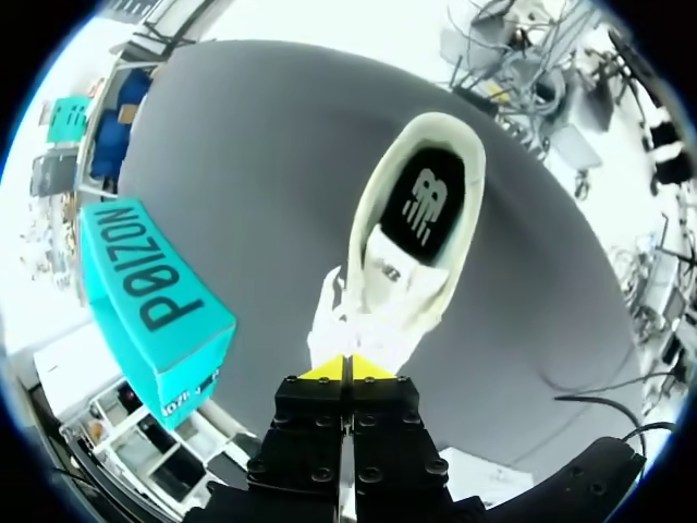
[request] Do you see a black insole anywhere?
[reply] yes
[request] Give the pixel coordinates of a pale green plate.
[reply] not in view
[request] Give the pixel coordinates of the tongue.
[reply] (x=399, y=274)
